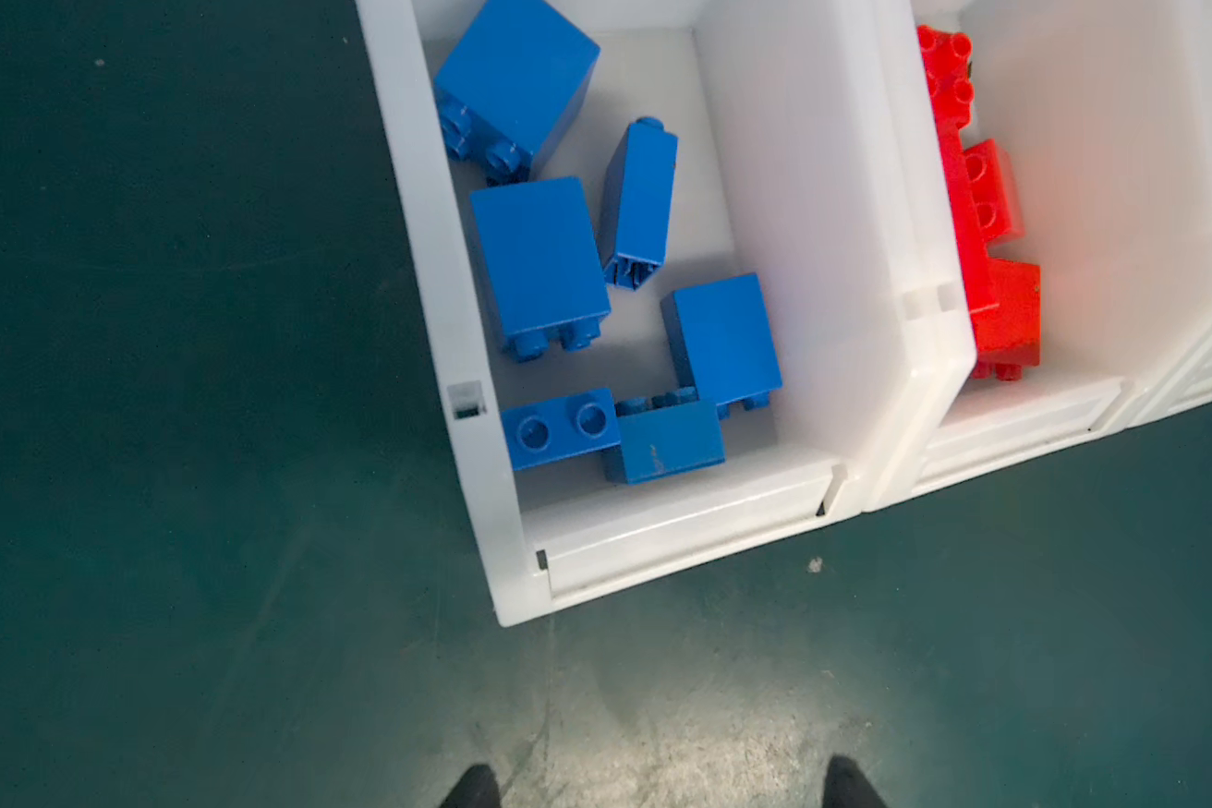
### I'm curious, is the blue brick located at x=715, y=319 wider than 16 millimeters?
Yes

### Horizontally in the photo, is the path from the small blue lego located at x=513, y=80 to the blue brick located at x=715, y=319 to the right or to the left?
right

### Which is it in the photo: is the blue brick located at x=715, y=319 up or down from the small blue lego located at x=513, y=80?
down

